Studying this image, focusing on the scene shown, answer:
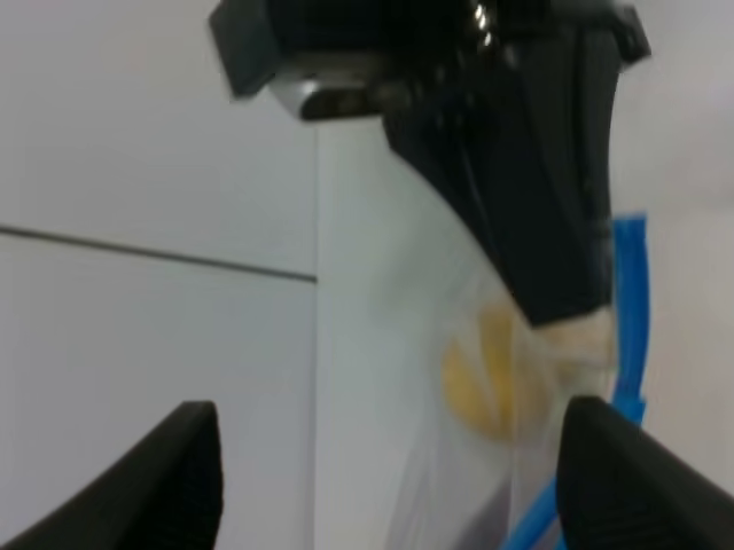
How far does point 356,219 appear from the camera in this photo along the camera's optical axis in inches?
23.16

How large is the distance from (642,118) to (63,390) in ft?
1.258

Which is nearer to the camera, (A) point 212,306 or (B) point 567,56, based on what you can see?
(B) point 567,56

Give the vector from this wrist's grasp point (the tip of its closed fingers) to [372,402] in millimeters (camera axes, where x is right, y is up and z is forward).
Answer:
(-4, -62, 396)

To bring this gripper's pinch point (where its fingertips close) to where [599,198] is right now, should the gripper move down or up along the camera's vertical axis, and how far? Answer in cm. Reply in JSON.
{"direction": "up", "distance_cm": 5.1}

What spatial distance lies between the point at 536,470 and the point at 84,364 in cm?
30.1

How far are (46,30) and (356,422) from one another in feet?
1.192

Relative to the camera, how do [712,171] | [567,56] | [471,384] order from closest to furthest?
1. [567,56]
2. [712,171]
3. [471,384]

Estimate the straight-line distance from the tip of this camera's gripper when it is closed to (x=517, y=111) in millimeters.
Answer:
94

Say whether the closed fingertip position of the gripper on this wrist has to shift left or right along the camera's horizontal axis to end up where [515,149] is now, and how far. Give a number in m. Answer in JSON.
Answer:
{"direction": "right", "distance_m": 0.033}

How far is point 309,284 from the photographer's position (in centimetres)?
60.4

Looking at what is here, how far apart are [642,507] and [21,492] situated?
43.3cm

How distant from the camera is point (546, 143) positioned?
174 millimetres

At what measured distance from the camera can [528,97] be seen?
172mm

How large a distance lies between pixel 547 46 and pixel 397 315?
1.147 ft

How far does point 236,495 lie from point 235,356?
10.3 centimetres

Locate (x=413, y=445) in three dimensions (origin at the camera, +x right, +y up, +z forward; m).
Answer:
(0.027, -0.111, 0.468)

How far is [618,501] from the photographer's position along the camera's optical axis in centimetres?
10.0

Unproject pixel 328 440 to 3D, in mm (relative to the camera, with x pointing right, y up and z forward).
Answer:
(-36, -131, 567)

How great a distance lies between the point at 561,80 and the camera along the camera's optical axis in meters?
0.173

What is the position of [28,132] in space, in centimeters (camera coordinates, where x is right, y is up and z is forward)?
(-23.4, 10.0, 47.7)

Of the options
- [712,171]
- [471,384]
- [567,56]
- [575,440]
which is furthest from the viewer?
[471,384]

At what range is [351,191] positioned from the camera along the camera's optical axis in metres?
0.605

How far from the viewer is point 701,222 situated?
298 mm

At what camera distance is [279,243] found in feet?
1.943

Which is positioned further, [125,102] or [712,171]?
[125,102]
